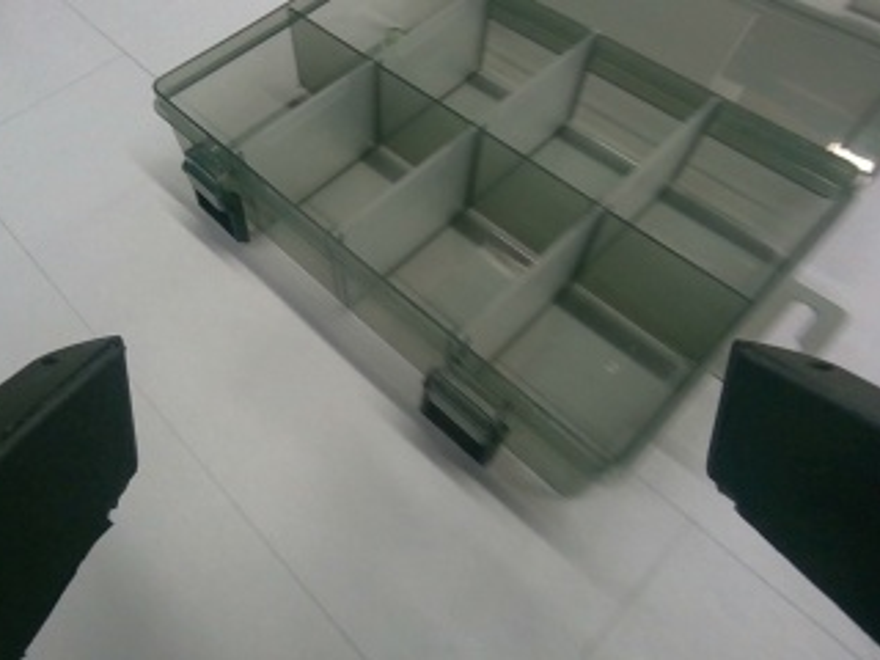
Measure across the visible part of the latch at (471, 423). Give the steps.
True span ~ 2.6 cm
Edge pixels: (425, 382), (497, 446)
Apparent span = sqrt((497 - 425)**2 + (446 - 382)**2) = 96 px
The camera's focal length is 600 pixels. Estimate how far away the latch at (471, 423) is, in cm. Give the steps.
Distance = focal length * true span / apparent span = 600 * 2.6 / 96 = 16.2 cm
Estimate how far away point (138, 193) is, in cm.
24.2
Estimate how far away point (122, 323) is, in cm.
21.3
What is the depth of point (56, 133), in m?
0.262
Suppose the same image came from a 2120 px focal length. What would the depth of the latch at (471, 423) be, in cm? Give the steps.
Distance = focal length * true span / apparent span = 2120 * 2.6 / 96 = 57.4 cm
